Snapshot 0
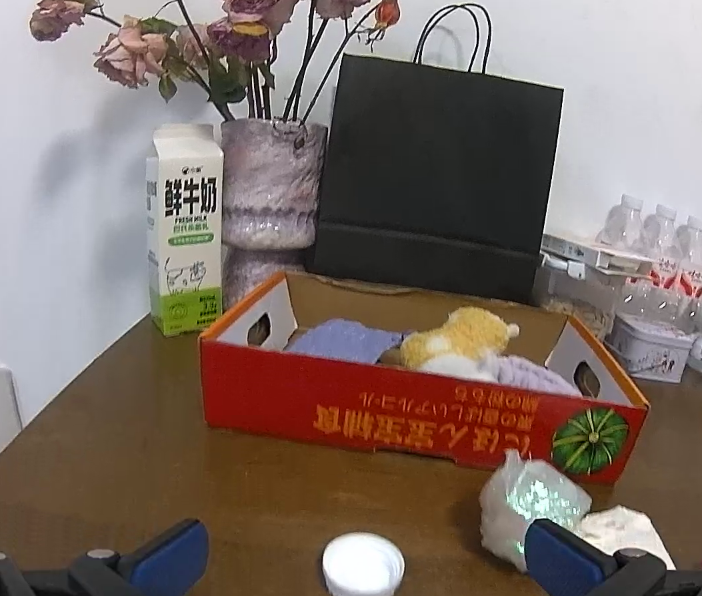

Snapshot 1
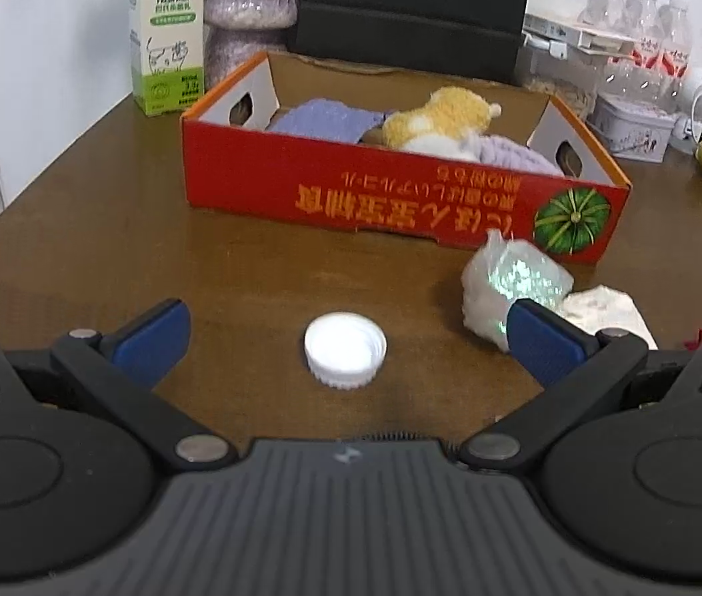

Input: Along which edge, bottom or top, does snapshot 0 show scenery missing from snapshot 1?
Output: Top
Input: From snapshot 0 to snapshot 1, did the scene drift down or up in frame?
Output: Up
